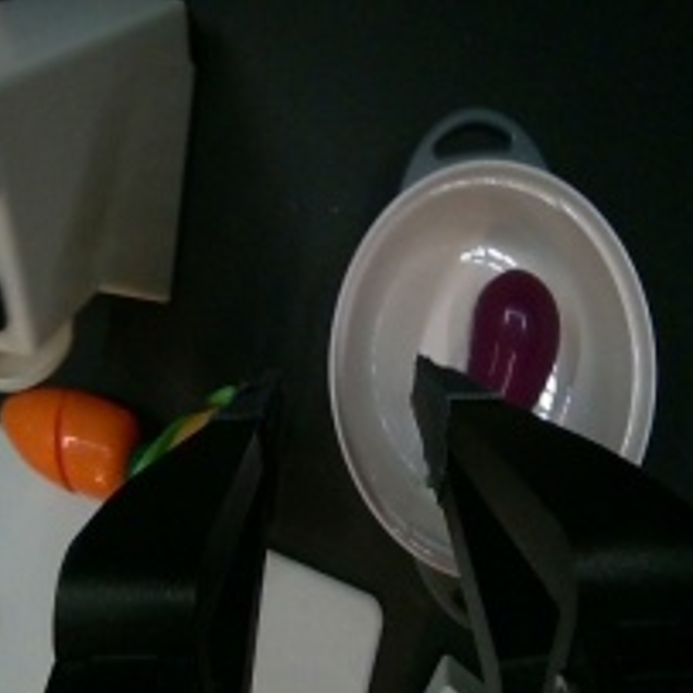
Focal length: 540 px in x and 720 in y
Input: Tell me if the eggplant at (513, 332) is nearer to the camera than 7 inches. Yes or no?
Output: no
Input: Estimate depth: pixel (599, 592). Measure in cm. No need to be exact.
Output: 7 centimetres
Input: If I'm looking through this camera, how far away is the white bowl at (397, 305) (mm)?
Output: 236 millimetres
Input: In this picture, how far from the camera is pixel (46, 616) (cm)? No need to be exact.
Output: 26 centimetres
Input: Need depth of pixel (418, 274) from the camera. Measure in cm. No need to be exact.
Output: 24 centimetres
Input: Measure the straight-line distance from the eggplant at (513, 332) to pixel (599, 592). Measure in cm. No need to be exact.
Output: 15 centimetres
